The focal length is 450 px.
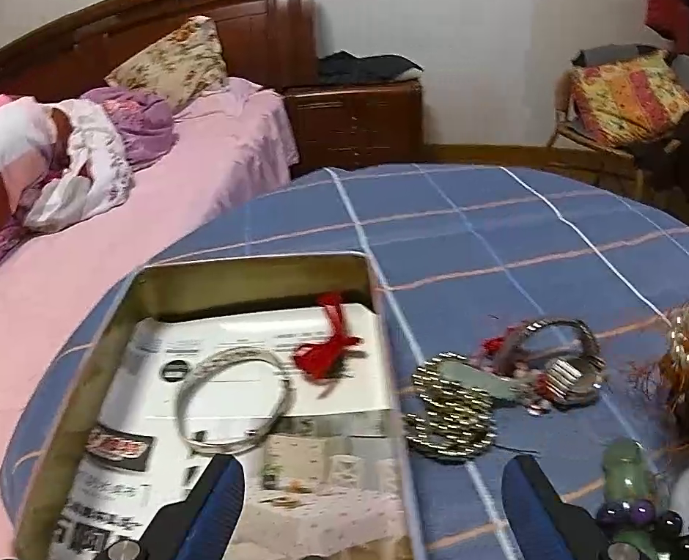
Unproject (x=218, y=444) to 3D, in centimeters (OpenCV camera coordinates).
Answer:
(-6.2, 7.8, 20.3)

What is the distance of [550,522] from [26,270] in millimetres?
918

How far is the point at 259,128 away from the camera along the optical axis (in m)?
1.366

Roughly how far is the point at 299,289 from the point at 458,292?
0.108 meters

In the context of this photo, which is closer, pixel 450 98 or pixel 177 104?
pixel 177 104

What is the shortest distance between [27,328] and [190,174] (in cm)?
56.6

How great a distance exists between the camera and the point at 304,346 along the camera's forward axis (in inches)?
9.97

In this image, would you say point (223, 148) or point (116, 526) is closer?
point (116, 526)

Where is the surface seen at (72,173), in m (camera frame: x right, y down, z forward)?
(-0.621, -0.264, 0.882)

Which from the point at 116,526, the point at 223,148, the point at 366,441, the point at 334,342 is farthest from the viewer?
the point at 223,148

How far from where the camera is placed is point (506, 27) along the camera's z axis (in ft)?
5.969

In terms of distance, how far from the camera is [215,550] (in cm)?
8.3

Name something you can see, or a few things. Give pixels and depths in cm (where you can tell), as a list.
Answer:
- red knot charm (327, 343): 25.0 cm
- gold bead chain (451, 417)
- watch (565, 361): 23.4 cm
- open pink tin (89, 417): 19.2 cm
- silver bangle (231, 398)

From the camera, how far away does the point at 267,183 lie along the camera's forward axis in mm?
1287

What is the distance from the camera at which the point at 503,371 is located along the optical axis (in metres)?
0.234

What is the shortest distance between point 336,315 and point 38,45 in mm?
2399

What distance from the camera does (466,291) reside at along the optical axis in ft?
0.992

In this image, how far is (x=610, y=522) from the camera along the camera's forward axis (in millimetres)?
142
